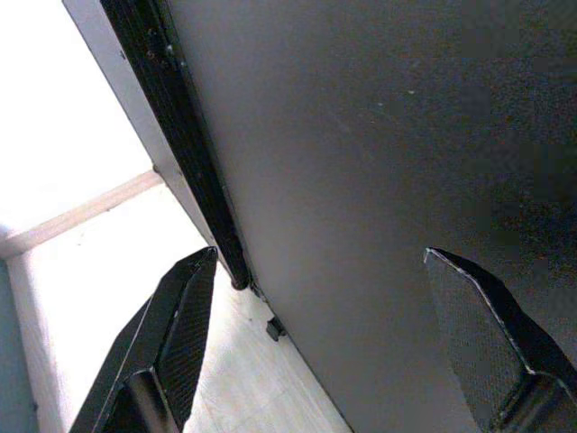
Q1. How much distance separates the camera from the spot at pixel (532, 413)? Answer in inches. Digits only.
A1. 2.8

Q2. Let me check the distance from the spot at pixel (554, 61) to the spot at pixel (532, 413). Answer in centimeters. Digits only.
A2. 7.5

